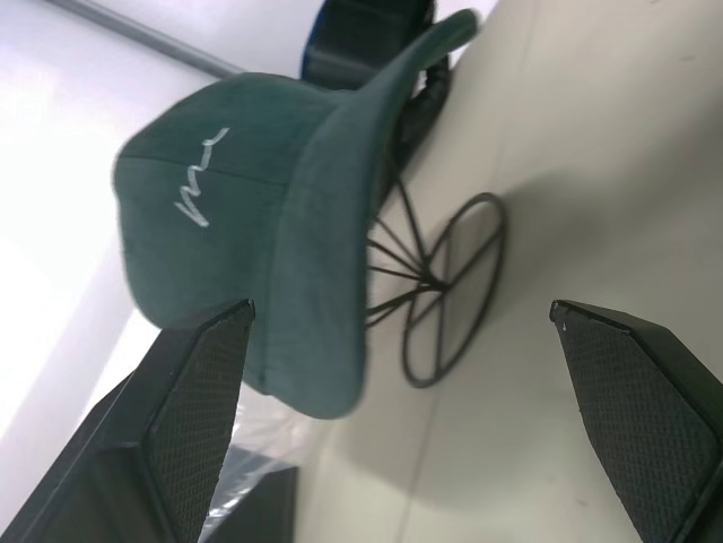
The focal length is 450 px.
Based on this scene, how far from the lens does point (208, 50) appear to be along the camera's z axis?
0.805m

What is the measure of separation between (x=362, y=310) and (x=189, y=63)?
2.733 feet

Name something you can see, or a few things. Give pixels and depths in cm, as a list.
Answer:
- hat stand (447,290): 32.9 cm

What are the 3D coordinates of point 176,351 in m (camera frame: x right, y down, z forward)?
(-0.029, 0.012, 0.070)

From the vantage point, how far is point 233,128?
23.5 cm

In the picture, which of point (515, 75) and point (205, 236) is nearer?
point (205, 236)

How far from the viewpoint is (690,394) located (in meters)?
0.063

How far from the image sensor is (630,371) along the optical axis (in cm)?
7.6

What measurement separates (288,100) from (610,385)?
21.5 cm

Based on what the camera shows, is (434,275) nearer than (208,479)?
No

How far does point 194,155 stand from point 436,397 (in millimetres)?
195

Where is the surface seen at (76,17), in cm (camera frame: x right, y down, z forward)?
(-48.7, -43.6, 75.0)

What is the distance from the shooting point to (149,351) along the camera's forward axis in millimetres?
70

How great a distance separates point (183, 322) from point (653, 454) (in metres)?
0.081

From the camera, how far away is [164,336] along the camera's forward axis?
74 millimetres

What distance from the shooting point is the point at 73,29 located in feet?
2.452

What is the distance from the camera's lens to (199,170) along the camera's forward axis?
227 mm

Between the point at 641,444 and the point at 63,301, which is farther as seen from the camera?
the point at 63,301
